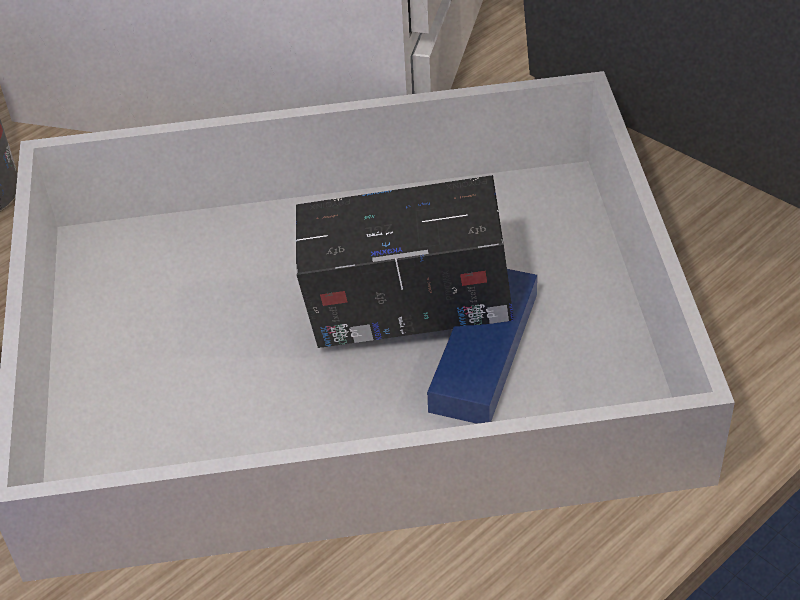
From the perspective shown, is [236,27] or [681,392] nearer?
[681,392]

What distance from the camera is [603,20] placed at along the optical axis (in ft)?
3.147

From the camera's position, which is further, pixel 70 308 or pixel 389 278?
pixel 70 308

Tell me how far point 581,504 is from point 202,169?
0.357 metres

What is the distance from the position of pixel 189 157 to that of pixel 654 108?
0.331m

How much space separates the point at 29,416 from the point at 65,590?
0.104 meters

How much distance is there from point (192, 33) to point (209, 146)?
0.272ft

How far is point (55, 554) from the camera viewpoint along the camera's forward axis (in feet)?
2.498

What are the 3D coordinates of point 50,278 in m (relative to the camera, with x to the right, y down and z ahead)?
(-0.234, -0.014, 0.923)

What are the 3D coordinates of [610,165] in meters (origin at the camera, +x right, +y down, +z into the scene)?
(0.142, -0.090, 0.929)

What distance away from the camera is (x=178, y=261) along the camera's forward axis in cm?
94.5

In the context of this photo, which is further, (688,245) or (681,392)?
(688,245)

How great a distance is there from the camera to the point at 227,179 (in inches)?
37.98

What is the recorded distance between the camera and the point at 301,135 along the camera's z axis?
37.23 inches

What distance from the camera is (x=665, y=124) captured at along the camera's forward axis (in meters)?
0.991

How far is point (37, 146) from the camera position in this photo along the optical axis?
0.924 meters

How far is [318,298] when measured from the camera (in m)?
0.838
